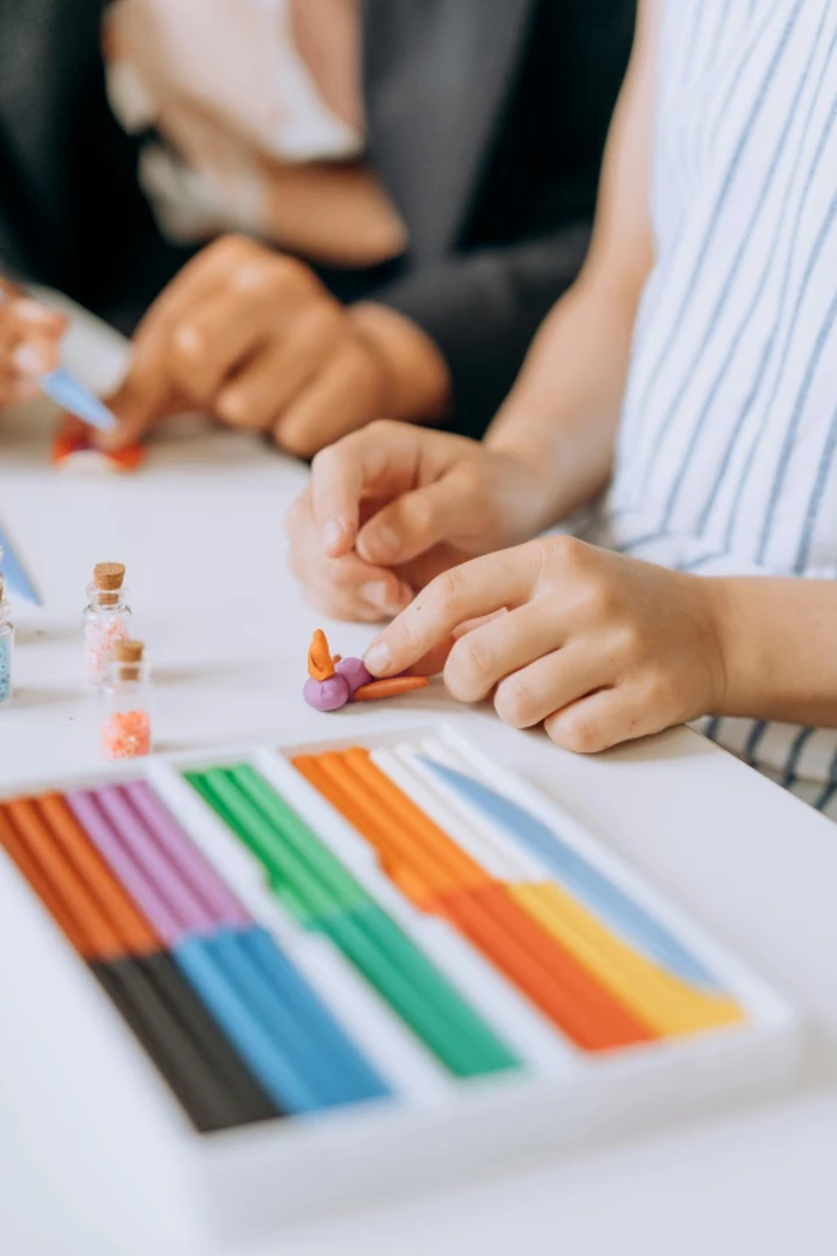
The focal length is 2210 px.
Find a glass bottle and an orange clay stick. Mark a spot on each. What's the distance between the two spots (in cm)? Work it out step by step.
Glass bottle: at (105, 619), depth ≈ 70.8 cm
Orange clay stick: at (390, 687), depth ≈ 69.3 cm
Offset across the image ≈ 9.4 cm
Depth offset = 70.8 - 69.3 = 1.5 cm
Distance = √(offset across the image² + depth offset²) = √(9.4² + 1.5²) = 9.5 cm
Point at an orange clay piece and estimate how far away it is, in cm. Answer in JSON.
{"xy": [84, 445], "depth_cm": 92.7}
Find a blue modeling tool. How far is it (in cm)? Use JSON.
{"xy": [579, 875], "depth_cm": 58.6}
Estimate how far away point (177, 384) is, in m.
0.948
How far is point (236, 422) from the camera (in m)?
0.938
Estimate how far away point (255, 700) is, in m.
0.692
